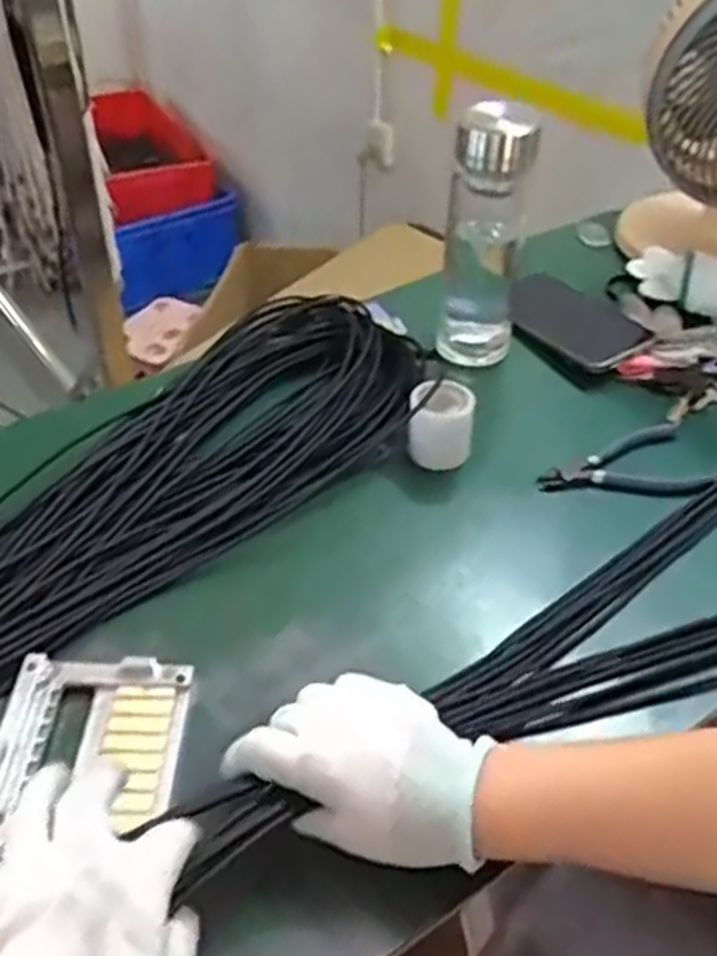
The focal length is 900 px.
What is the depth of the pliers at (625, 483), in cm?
70.2
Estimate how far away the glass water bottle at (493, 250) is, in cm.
76.0
